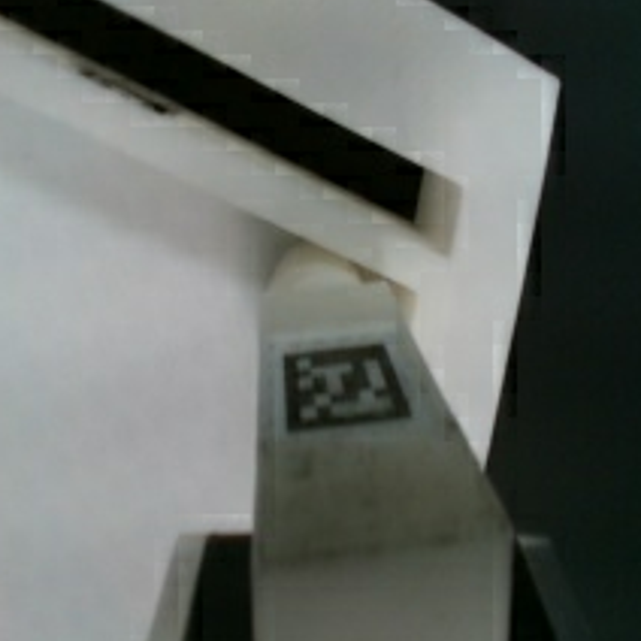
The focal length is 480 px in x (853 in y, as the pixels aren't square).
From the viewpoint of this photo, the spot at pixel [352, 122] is 4.3 inches away.
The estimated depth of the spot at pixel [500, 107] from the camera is 4.5 inches.
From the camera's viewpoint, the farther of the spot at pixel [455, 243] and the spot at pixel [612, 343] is the spot at pixel [612, 343].
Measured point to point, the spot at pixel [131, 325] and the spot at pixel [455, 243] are 3.5 inches apart.
